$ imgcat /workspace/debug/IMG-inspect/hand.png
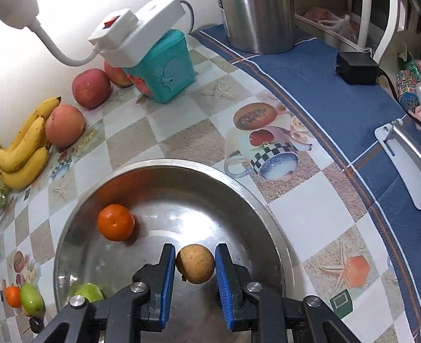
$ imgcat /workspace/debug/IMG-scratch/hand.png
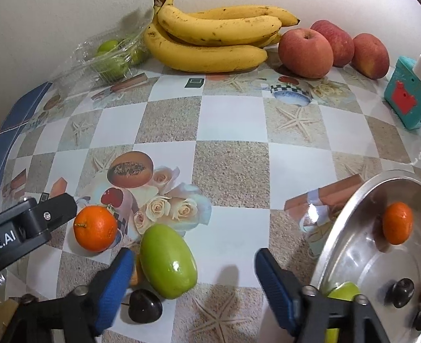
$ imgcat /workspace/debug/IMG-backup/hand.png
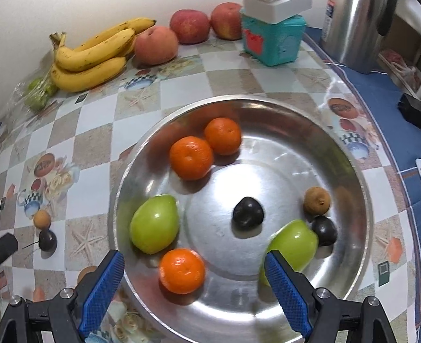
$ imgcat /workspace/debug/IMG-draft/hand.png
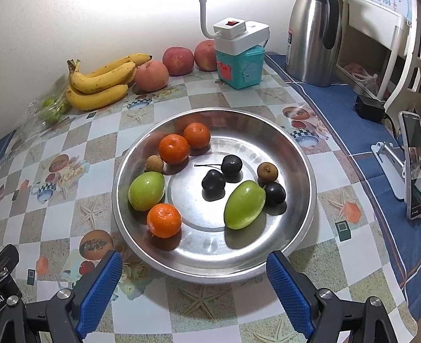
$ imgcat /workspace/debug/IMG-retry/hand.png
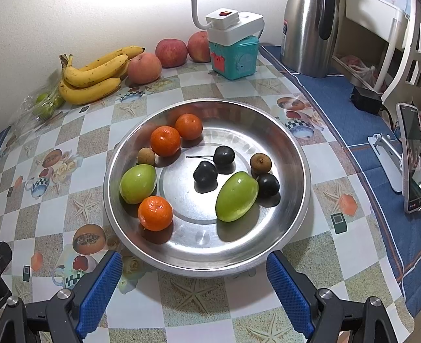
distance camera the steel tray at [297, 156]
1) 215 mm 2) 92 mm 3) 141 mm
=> 1)
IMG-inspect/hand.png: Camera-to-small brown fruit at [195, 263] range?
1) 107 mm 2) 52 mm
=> 1)
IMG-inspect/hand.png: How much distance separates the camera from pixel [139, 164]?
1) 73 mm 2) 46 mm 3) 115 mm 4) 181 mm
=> 4)
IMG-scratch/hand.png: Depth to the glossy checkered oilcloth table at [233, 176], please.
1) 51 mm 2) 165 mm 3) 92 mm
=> 2)
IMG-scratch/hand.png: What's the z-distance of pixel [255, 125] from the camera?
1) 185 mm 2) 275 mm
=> 1)
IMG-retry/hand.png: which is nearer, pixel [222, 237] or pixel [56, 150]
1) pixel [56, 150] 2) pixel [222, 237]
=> 2)
